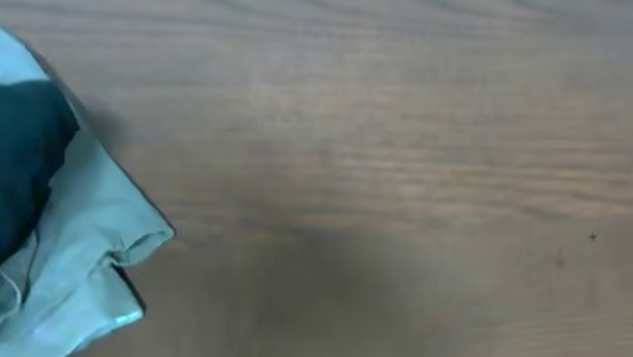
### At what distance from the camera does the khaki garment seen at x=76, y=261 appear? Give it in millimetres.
The khaki garment seen at x=76, y=261 lies at roughly 365 millimetres from the camera.

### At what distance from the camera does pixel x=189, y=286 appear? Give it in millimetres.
Pixel x=189, y=286 lies at roughly 386 millimetres from the camera.

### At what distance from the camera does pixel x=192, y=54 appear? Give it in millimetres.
Pixel x=192, y=54 lies at roughly 499 millimetres from the camera.

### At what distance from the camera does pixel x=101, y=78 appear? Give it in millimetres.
Pixel x=101, y=78 lies at roughly 483 millimetres from the camera.

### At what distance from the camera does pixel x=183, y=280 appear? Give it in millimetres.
Pixel x=183, y=280 lies at roughly 389 millimetres from the camera.

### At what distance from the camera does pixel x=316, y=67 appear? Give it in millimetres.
Pixel x=316, y=67 lies at roughly 494 millimetres from the camera.

